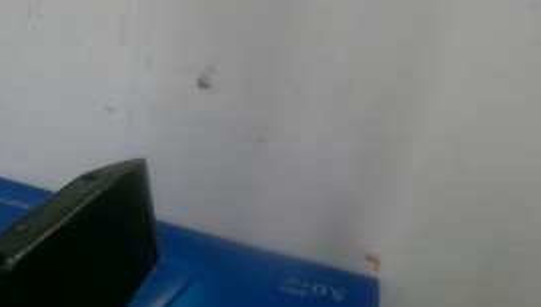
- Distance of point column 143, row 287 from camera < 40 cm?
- yep
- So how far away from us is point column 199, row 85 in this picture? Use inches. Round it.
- roughly 10 in
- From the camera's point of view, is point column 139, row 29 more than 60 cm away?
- nope
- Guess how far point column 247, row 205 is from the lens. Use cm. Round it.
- roughly 25 cm
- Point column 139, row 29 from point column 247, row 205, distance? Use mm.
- roughly 112 mm
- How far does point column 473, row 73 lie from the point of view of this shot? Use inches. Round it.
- roughly 8 in
